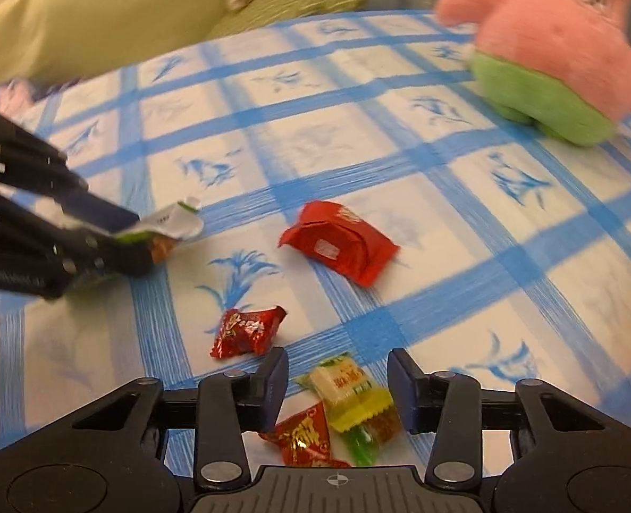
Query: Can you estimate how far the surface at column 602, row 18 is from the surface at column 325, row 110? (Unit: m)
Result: 0.272 m
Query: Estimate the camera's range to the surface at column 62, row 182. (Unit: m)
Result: 0.193 m
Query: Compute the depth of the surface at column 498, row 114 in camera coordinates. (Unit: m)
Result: 0.350 m
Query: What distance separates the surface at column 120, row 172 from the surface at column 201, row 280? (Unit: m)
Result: 0.147 m
